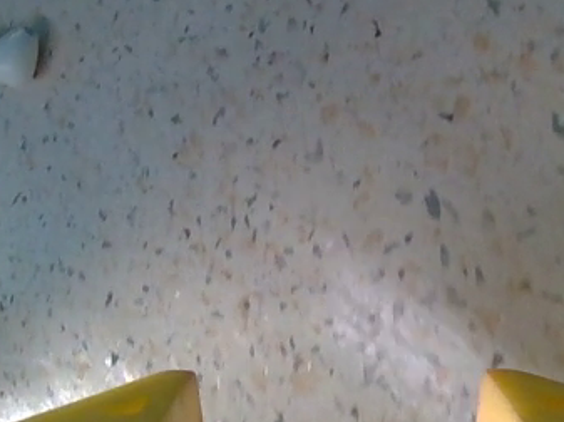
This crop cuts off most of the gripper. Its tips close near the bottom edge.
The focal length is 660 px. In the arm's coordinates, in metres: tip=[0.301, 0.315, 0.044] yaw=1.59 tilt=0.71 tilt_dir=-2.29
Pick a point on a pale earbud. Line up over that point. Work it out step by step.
Pale earbud: pixel (9, 61)
Going straight down, the gripper lands at: (432, 348)
Offset right in the image ≈ -0.115 m
Offset up in the image ≈ 0.062 m
Image right, in the arm's axes = (cos(yaw), sin(yaw)) = (cos(1.59), sin(1.59)) = (-0.019, 1.000)
Image up, in the arm's axes = (-sin(yaw), cos(yaw)) = (-1.000, -0.019)
Move = offset right · image right + offset up · image up = -0.115 · (-0.019, 1.000) + 0.062 · (-1.000, -0.019) = (-0.060, -0.116) m
Target = tip + move = (0.301, 0.315) + (-0.060, -0.116) = (0.241, 0.199) m
Distance to move = √((-0.060)² + (-0.116)²) = 0.131 m
Already lined up (within 0.02 m)? 0.131 ≥ 0.02, so no
